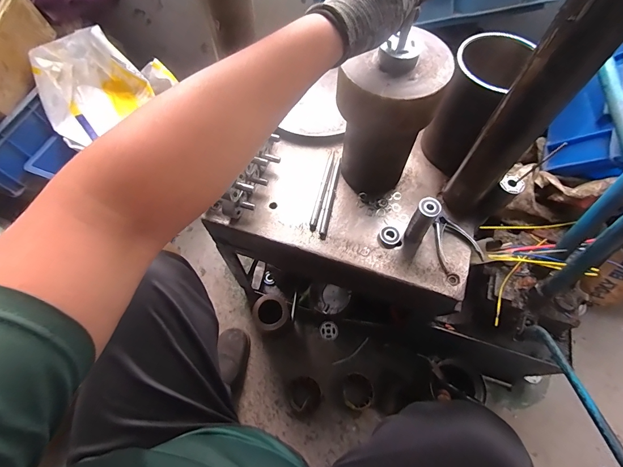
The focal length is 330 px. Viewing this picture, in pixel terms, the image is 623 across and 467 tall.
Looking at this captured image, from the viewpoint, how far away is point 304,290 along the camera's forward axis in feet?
3.03

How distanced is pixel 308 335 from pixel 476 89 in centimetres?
69.4

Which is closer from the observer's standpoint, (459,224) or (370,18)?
(370,18)

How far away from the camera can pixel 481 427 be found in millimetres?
401

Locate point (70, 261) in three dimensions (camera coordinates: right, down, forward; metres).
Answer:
(-0.156, 0.018, 0.211)

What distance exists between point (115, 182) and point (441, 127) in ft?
1.69

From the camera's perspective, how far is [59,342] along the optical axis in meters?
0.20

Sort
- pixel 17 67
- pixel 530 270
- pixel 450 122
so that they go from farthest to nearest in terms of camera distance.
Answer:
pixel 17 67
pixel 530 270
pixel 450 122

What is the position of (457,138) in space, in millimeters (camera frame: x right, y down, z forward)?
(249, -162, 559)

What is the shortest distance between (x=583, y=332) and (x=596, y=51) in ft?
2.90

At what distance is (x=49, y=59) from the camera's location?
774mm

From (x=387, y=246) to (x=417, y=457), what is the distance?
292mm

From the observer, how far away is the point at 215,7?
397mm

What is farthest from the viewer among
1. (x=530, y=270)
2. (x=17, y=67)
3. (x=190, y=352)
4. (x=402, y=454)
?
(x=17, y=67)

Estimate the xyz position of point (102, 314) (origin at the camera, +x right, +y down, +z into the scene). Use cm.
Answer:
(-14.8, 5.7, 23.2)

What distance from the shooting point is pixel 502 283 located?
605mm

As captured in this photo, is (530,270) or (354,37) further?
(530,270)

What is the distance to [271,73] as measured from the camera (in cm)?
28.3

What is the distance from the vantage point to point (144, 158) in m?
0.24

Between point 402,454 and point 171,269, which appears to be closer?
point 402,454

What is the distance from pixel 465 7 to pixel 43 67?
0.91 metres

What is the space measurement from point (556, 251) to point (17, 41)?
3.930 ft

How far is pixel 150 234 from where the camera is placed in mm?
257
